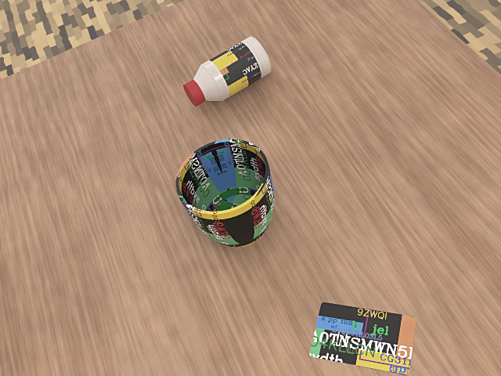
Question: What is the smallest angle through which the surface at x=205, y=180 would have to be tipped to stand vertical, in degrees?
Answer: 8

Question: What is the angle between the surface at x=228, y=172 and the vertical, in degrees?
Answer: 10

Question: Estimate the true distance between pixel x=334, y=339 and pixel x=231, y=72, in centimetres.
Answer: 34.3

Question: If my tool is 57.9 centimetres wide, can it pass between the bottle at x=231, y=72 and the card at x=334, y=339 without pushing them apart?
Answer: No

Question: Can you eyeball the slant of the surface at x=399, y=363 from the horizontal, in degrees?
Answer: 0

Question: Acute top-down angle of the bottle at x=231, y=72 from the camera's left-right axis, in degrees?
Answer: 32

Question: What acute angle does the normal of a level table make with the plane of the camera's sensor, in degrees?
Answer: 50

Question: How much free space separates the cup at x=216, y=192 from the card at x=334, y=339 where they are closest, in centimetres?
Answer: 9.3

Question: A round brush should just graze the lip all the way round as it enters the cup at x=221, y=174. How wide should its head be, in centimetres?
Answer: 8.5

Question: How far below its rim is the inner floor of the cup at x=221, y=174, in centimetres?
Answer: 7.3

